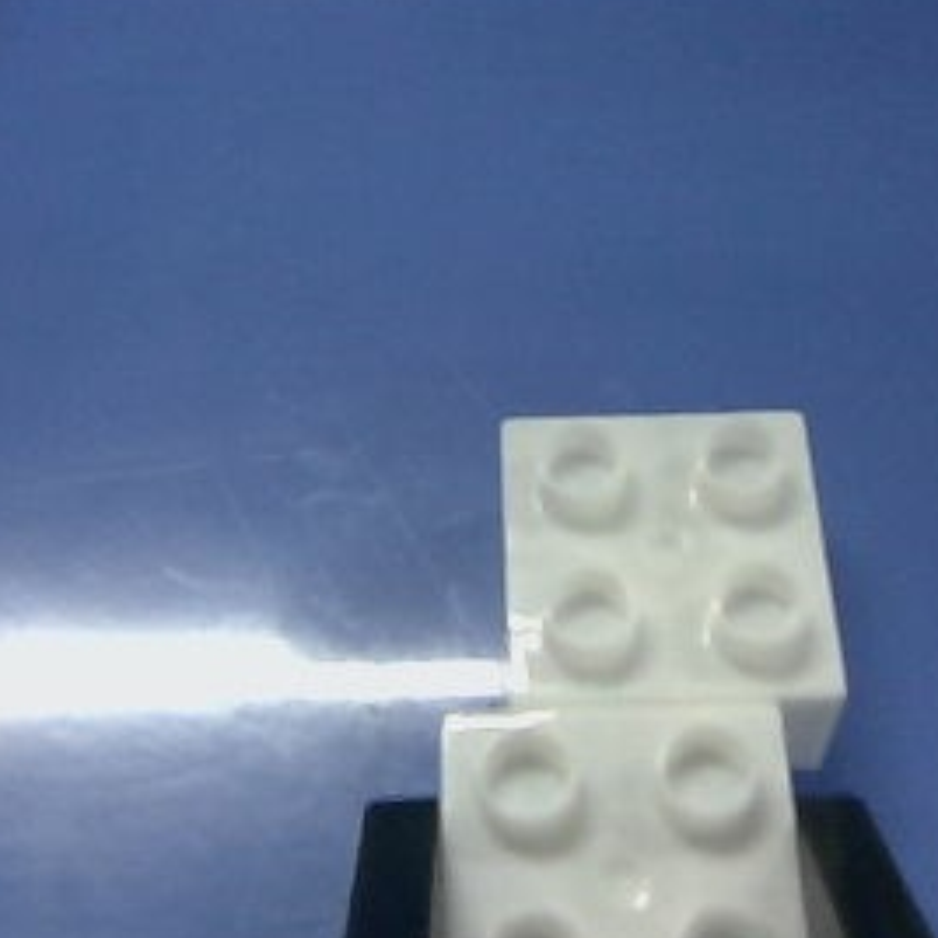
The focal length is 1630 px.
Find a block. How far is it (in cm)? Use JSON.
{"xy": [663, 533], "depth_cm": 16.3}
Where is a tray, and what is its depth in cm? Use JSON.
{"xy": [232, 61], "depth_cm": 23.1}
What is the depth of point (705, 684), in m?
0.155
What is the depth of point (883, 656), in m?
0.177
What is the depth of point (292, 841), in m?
0.166
